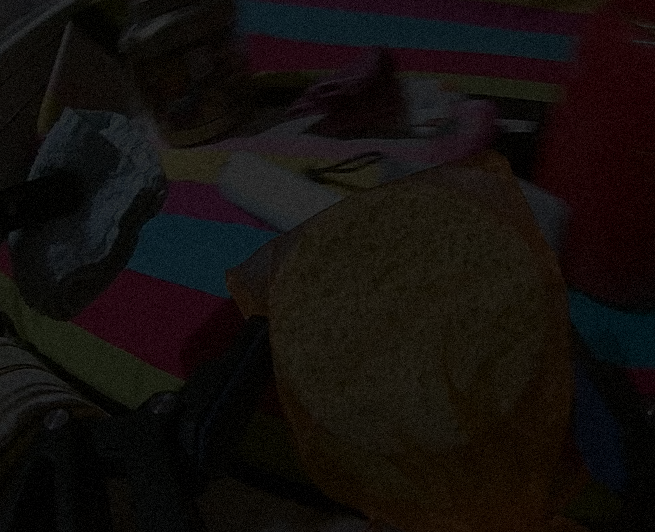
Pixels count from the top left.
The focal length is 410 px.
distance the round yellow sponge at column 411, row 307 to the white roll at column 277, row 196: 209 mm.
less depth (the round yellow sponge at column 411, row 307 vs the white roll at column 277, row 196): The round yellow sponge.
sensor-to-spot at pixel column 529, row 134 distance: 260 mm.
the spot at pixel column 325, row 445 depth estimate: 98 mm.
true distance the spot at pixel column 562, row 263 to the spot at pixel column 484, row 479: 174 mm.
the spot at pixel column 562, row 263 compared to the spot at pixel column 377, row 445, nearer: The spot at pixel column 377, row 445.
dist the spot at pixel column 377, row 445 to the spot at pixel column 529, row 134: 253 mm.
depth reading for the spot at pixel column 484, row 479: 87 mm.
